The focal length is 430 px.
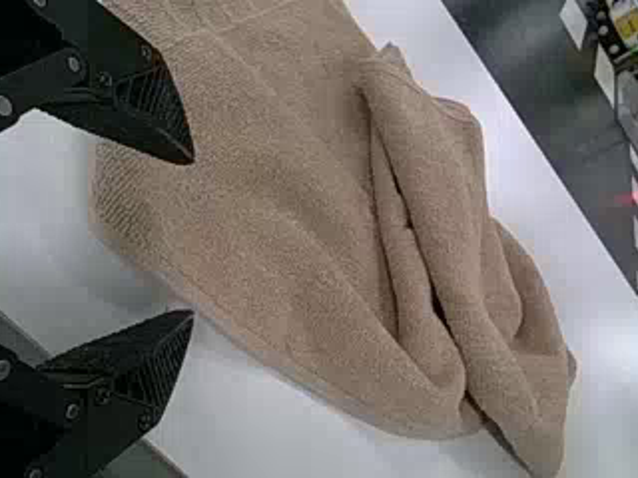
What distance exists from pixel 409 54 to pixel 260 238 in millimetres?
316

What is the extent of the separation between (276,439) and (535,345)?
0.252 metres

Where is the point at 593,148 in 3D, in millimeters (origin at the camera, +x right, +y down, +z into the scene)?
(2739, -909, 4094)

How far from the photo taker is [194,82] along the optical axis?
0.255m

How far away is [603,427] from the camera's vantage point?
446mm

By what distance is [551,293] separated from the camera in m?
0.475

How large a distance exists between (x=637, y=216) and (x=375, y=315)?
5.121 metres

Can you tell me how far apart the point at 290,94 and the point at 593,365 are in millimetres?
457

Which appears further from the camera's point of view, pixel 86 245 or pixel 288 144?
pixel 288 144

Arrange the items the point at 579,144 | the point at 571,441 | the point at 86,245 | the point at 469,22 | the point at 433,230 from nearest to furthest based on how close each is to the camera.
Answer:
the point at 86,245
the point at 433,230
the point at 571,441
the point at 469,22
the point at 579,144

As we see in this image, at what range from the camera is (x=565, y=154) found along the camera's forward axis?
345.4cm

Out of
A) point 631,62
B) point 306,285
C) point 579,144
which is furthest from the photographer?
point 631,62

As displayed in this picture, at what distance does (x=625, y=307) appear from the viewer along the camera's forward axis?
61.6 cm

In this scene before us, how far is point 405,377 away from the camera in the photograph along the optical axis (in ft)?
0.833

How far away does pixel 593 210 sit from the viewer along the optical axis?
11.175 ft

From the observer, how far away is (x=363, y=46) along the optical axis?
39.5 centimetres

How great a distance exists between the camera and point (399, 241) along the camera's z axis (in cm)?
30.2

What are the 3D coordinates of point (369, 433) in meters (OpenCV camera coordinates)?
(0.030, 0.116, 0.255)

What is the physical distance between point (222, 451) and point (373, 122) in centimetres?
25.0

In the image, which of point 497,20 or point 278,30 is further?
point 497,20

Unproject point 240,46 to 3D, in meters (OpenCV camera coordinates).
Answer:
(-0.053, -0.131, 0.297)

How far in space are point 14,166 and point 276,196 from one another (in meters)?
0.125

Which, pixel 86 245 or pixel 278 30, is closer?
pixel 86 245
